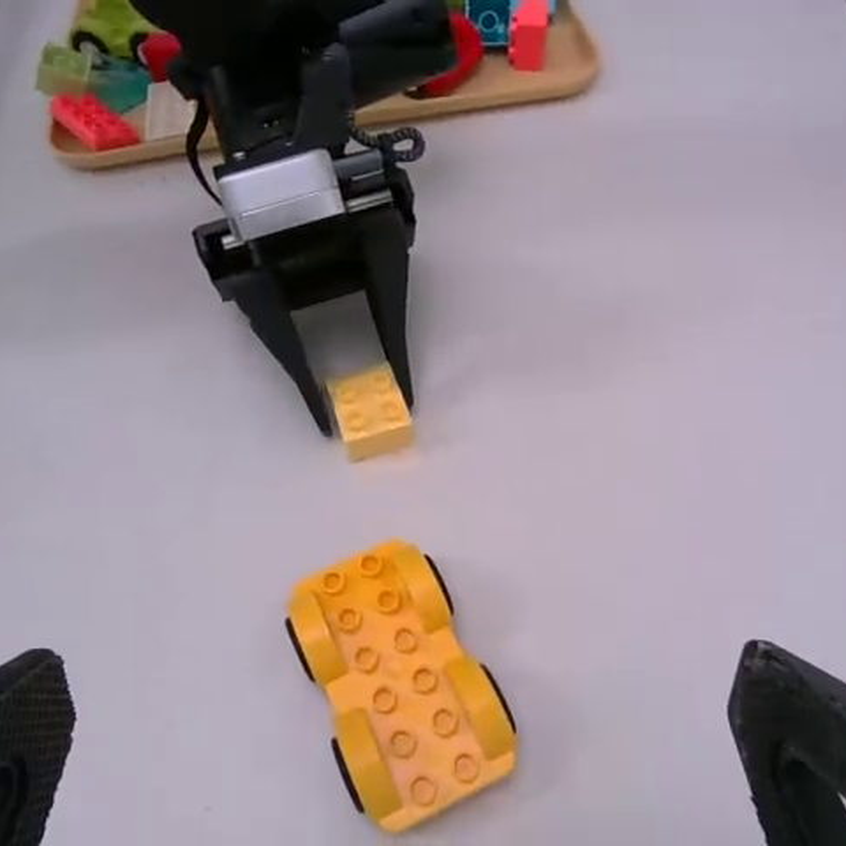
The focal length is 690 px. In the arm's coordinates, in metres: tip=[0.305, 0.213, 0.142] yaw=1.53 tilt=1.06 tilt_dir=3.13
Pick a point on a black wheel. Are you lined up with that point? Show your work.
Black wheel: at (339, 756)
Where the gripper would land, going straight down: (426, 811)
Gap right in the picture ≈ -0.029 m
Gap up in the picture ≈ 0.017 m
Picture right, in the arm's axes = (cos(yaw), sin(yaw)) = (cos(1.53), sin(1.53)) = (0.041, 0.999)
Picture up, in the arm's axes = (-sin(yaw), cos(yaw)) = (-0.999, 0.041)
Move = gap right · picture right + gap up · picture up = -0.029 · (0.041, 0.999) + 0.017 · (-0.999, 0.041) = (-0.018, -0.028) m
Goal = tip + move = (0.305, 0.213) + (-0.018, -0.028) = (0.287, 0.185) m
Length of the move = √((-0.018)² + (-0.028)²) = 0.033 m
Lined up (within 0.02 m)? 0.033 ≥ 0.02, so no
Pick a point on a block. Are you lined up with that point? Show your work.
Block: at (374, 415)
Where the gripper would land, going straight down: (426, 811)
Gap right in the picture ≈ -0.019 m
Gap up in the picture ≈ 0.159 m
Picture right, in the arm's axes = (cos(yaw), sin(yaw)) = (cos(1.53), sin(1.53)) = (0.041, 0.999)
Picture up, in the arm's axes = (-sin(yaw), cos(yaw)) = (-0.999, 0.041)
Move = gap right · picture right + gap up · picture up = -0.019 · (0.041, 0.999) + 0.159 · (-0.999, 0.041) = (-0.160, -0.012) m
Goal = tip + move = (0.305, 0.213) + (-0.160, -0.012) = (0.145, 0.201) m
Length of the move = √((-0.160)² + (-0.012)²) = 0.160 m
Lined up (within 0.02 m)? 0.160 ≥ 0.02, so no
